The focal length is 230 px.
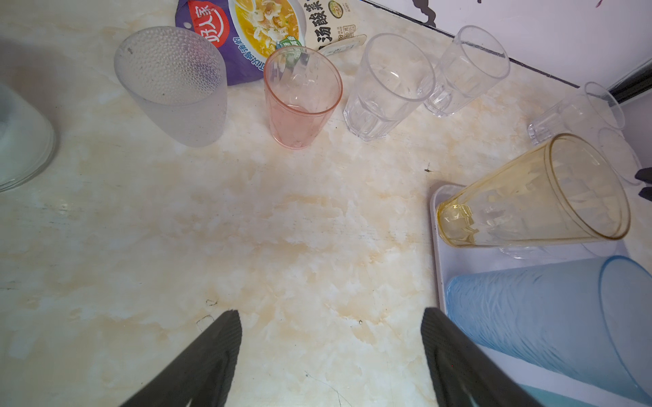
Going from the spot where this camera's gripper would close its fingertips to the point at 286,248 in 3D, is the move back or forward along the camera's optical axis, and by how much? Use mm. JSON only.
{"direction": "forward", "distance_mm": 139}

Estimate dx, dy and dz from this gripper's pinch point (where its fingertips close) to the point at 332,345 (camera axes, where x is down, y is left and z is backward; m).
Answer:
(0.085, -0.003, -0.124)

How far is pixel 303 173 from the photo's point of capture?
26.5 centimetres

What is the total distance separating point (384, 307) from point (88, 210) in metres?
0.288

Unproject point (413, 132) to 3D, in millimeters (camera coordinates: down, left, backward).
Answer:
(-84, -123, -338)

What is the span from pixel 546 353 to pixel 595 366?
1.07 inches

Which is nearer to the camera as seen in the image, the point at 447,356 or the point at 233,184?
the point at 447,356

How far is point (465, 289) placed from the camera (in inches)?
9.50

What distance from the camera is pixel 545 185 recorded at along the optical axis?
6.68 inches

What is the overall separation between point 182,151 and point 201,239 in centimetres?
8.9

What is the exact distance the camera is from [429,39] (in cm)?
42.6

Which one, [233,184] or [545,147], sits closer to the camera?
[545,147]

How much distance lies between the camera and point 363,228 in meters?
0.266

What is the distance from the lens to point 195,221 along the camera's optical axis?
0.711 ft

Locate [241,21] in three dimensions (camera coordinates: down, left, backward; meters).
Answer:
(-0.206, 0.114, -0.293)

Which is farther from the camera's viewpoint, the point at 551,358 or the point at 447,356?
the point at 551,358

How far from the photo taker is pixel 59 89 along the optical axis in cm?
21.8

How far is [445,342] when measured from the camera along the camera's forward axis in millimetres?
77

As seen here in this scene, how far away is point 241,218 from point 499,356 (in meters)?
0.324

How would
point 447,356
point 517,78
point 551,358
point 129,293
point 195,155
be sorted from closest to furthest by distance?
point 447,356
point 551,358
point 129,293
point 195,155
point 517,78

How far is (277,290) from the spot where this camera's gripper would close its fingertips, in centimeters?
13.9

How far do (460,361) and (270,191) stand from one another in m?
0.212

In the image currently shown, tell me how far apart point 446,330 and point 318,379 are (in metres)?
0.178

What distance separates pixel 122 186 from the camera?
0.683ft

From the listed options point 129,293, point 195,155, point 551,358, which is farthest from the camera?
point 195,155

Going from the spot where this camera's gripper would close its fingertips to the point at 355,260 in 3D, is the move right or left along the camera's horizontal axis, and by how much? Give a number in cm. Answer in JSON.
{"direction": "right", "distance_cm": 2.9}

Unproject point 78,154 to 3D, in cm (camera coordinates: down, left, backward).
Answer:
(-3.3, 22.8, -20.6)
